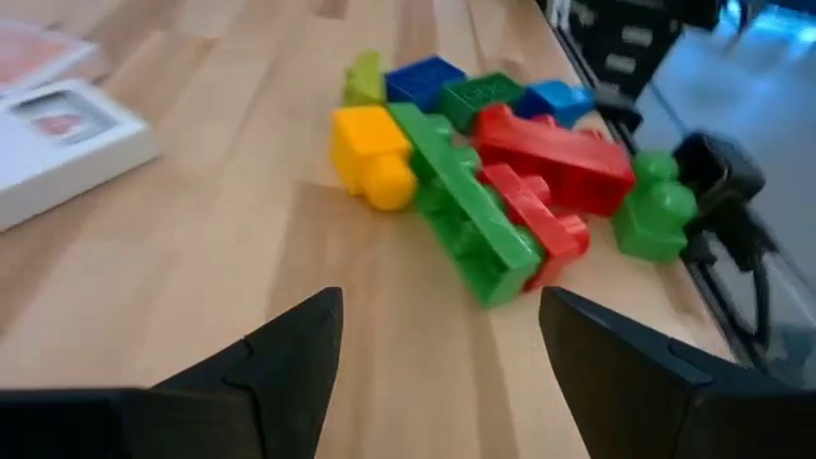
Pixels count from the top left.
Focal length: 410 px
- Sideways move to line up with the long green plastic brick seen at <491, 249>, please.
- I need to move sideways to line up with the long green plastic brick seen at <491, 249>, and the move is 2.6 cm right.
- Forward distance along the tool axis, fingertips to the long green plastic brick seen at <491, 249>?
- Moving straight along its axis, the tool tip reaches the level of the long green plastic brick seen at <491, 249> after 7.5 cm.
